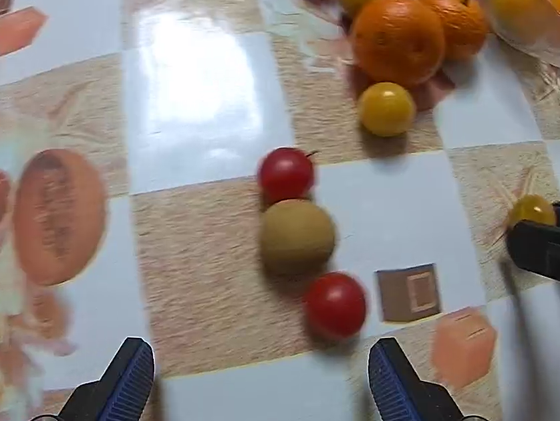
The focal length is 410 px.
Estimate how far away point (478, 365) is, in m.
0.14
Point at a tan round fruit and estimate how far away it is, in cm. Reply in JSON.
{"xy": [299, 237], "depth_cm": 12.6}
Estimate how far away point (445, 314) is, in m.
0.14
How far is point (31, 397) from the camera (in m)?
0.13
